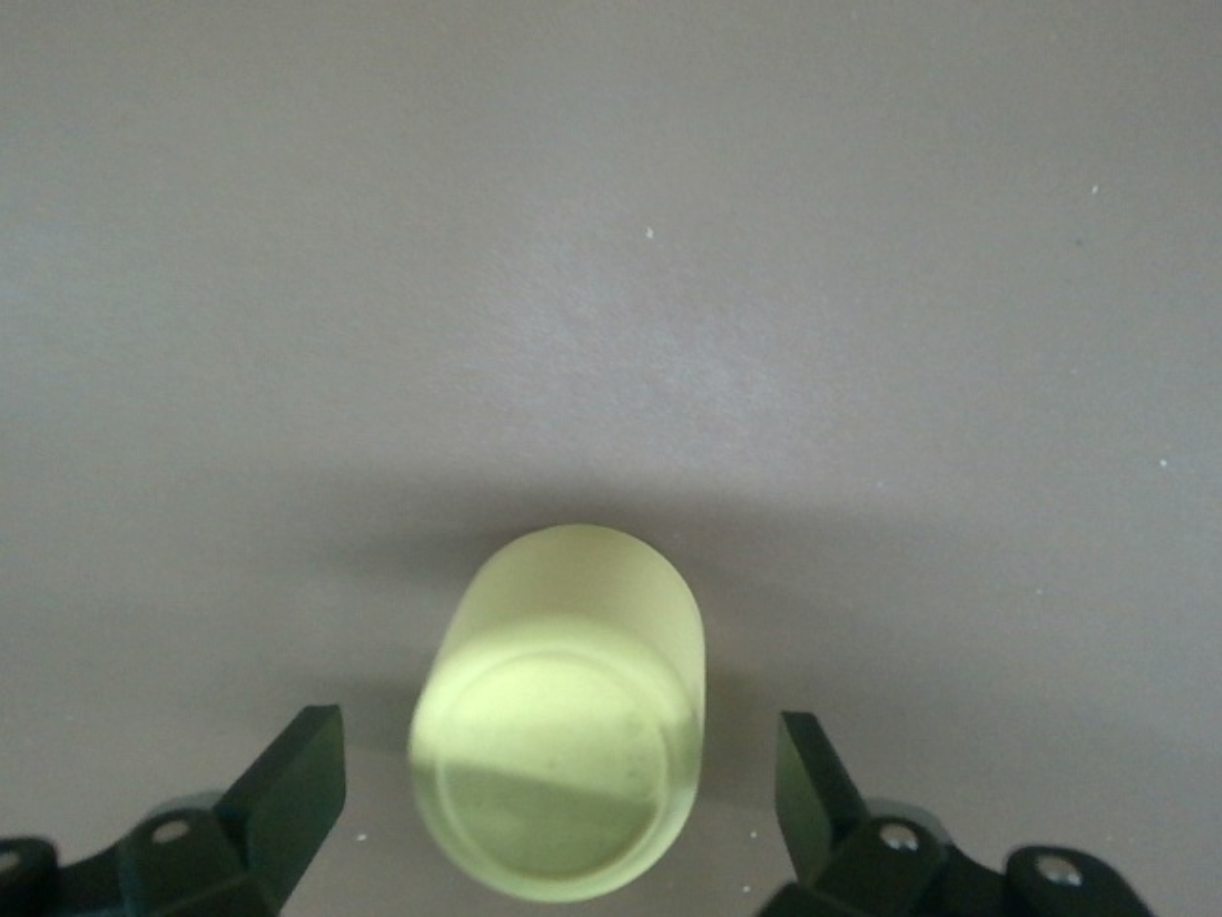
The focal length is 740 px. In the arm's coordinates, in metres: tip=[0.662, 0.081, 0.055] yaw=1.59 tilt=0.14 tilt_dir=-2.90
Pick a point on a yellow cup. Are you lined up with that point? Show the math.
Yellow cup: at (558, 725)
Going straight down, the gripper lands at: (567, 730)
Offset right in the image ≈ 0.001 m
Offset up in the image ≈ 0.010 m
Image right, in the arm's axes = (cos(yaw), sin(yaw)) = (cos(1.59), sin(1.59)) = (-0.019, 1.000)
Image up, in the arm's axes = (-sin(yaw), cos(yaw)) = (-1.000, -0.019)
Move = offset right × image right + offset up × image up = 0.001 × (-0.019, 1.000) + 0.010 × (-1.000, -0.019) = (-0.010, 0.001) m
Target = tip + move = (0.662, 0.081) + (-0.010, 0.001) = (0.652, 0.082) m
Length of the move = √((-0.010)² + 0.001²) = 0.010 m
Lined up (within 0.02 m)? 0.010 < 0.02, so yes
